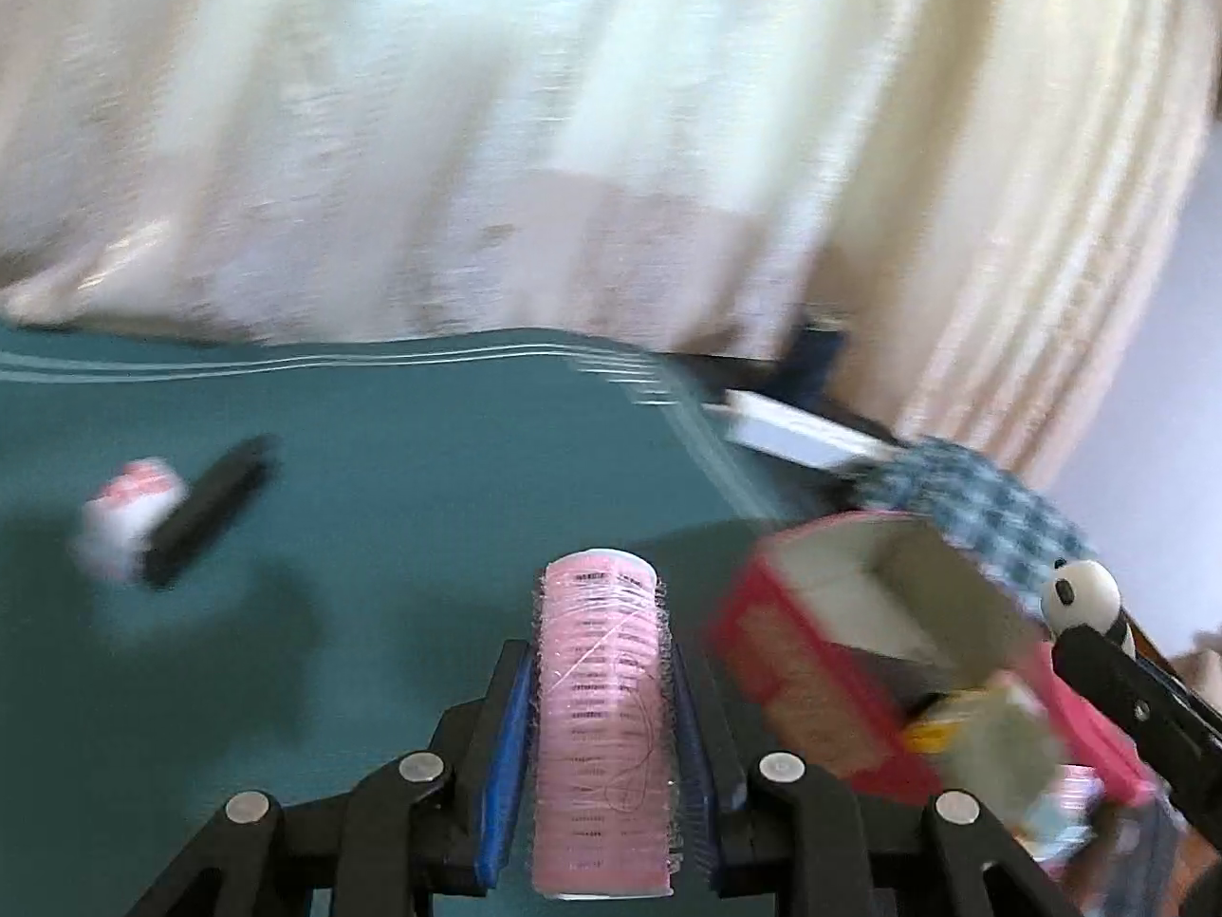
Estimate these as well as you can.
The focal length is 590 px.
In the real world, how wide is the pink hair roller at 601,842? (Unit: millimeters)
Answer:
23
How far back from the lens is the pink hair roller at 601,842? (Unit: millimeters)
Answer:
85
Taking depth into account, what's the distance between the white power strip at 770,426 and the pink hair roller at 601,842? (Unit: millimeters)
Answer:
431
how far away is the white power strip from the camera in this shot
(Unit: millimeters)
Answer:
474
